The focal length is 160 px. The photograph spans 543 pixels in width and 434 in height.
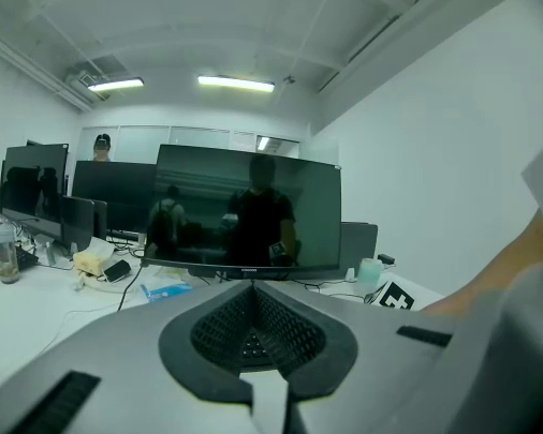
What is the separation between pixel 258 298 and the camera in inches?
4.07

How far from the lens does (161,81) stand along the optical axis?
240.8 centimetres

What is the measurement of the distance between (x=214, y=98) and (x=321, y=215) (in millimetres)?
3615

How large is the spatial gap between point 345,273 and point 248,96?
3.68m

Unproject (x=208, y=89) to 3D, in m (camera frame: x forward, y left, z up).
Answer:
(2.698, 1.303, 2.731)

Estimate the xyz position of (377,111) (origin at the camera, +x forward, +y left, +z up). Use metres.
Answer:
(1.706, -1.431, 1.343)

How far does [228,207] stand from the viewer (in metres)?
0.47

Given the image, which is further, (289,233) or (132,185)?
(132,185)

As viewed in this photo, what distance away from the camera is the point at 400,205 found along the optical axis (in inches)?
57.89

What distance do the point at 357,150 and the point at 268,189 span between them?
219.1 centimetres

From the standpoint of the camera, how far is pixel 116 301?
32.3 cm

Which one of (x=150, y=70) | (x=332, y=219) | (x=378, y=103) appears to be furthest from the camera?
(x=150, y=70)

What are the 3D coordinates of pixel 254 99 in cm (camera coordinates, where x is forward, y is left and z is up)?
(295.2, 31.6, 253.5)

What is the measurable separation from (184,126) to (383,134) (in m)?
3.49

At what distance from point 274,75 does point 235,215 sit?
3650 millimetres

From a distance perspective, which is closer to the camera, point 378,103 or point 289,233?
point 289,233

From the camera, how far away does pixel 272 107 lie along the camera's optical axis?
10.044ft

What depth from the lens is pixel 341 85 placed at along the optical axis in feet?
8.07

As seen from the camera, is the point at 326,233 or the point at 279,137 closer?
the point at 326,233

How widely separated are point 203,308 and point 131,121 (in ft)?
14.44

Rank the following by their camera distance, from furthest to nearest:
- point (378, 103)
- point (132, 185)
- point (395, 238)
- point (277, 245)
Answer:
point (378, 103) > point (395, 238) > point (132, 185) > point (277, 245)

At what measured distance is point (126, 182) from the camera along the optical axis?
0.71m

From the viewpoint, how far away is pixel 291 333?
0.08m
